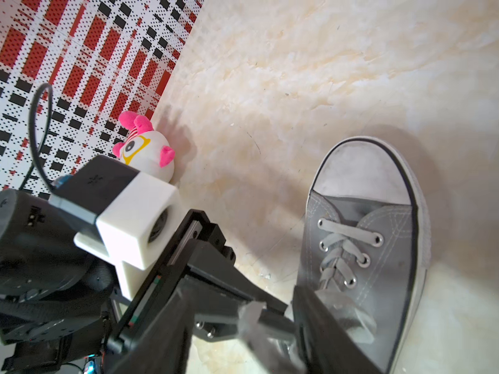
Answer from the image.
> To place the grey sneaker seen at (366,231) at the pink-and-white plush toy seen at (146,152), would a person move it down or up in the picture?
up
> in terms of distance from the camera, is the grey sneaker seen at (366,231) farther or closer than the pink-and-white plush toy seen at (146,152)?
closer
> In image coordinates, is the end effector's position right of the grey sneaker seen at (366,231)?
no
> If the pink-and-white plush toy seen at (146,152) were picked up and set down at the grey sneaker seen at (366,231), which way would it have moved across the image: left or right?
right
